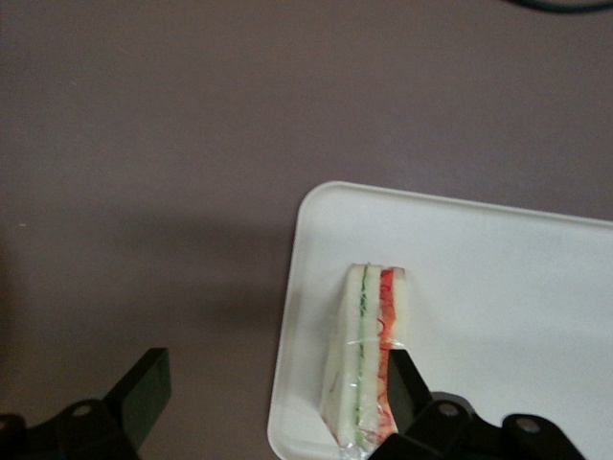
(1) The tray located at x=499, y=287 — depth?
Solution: About 33.2cm.
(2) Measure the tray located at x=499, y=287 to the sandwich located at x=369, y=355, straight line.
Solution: About 14.2cm.
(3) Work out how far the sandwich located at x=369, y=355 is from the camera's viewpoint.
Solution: About 28.2cm.
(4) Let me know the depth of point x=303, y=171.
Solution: About 33.4cm.
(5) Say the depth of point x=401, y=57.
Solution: About 32.3cm.
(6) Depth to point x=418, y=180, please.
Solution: About 33.0cm.
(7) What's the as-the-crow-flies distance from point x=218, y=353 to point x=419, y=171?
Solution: About 25.0cm.
